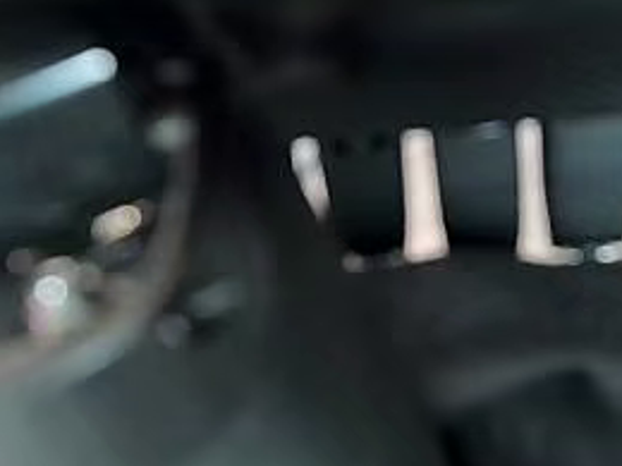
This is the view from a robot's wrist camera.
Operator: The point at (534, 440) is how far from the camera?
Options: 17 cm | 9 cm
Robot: 9 cm
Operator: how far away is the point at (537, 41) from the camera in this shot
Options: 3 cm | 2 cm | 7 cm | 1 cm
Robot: 7 cm
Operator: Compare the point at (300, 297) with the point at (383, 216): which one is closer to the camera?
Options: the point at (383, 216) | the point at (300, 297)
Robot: the point at (300, 297)
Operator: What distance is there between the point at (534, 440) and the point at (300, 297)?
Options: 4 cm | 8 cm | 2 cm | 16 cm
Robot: 4 cm
